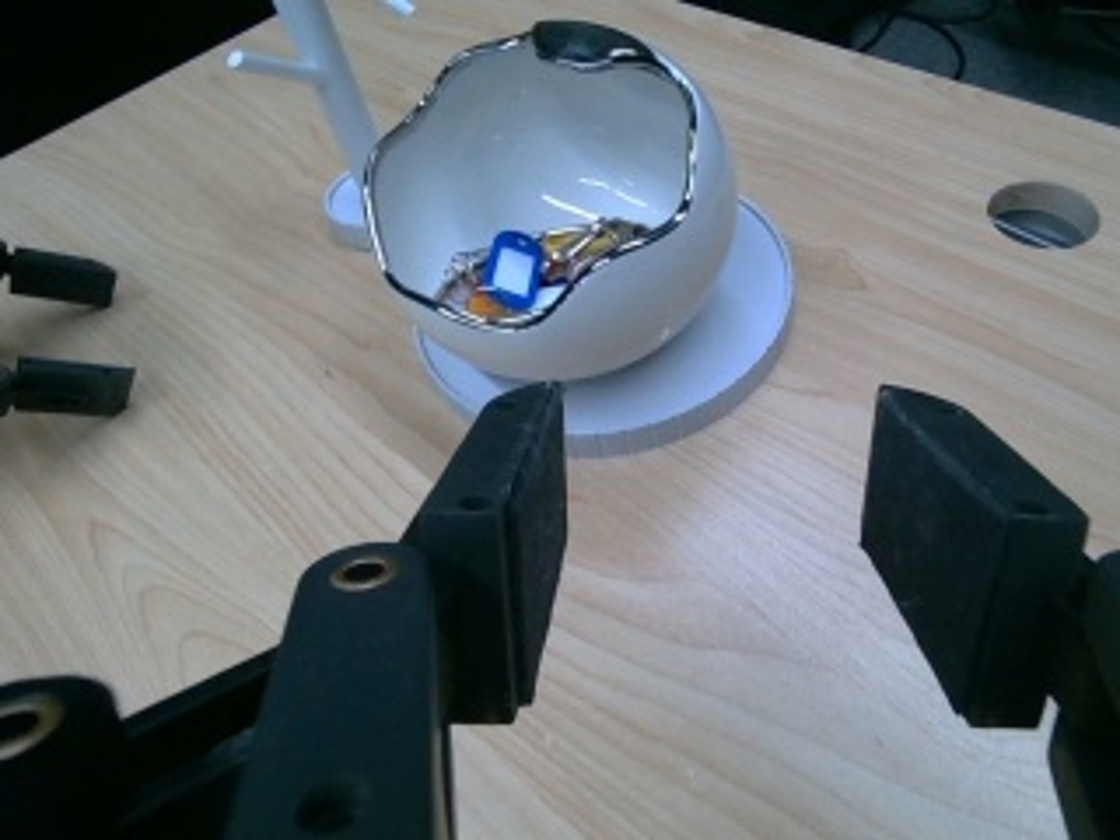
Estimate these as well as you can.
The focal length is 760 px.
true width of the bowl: 12.5 cm
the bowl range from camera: 32.7 cm
